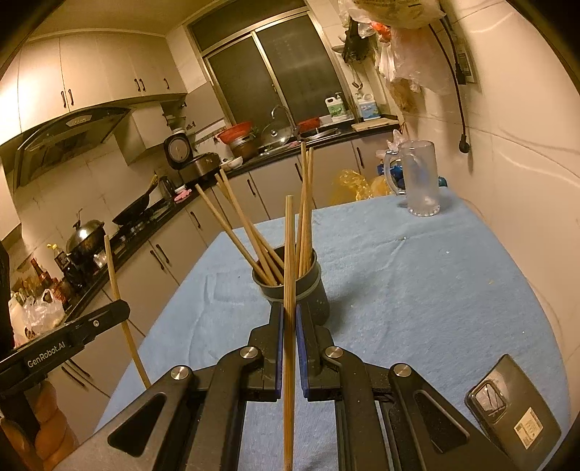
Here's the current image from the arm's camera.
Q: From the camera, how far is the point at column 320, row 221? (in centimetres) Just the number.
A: 53.9
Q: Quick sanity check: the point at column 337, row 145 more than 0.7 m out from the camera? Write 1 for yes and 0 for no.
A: 1
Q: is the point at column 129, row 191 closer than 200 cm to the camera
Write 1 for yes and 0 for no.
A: 1
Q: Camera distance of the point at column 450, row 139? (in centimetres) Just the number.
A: 54.1
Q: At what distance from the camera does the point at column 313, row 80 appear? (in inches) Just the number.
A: 60.0
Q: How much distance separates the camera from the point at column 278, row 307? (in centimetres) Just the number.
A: 11.6
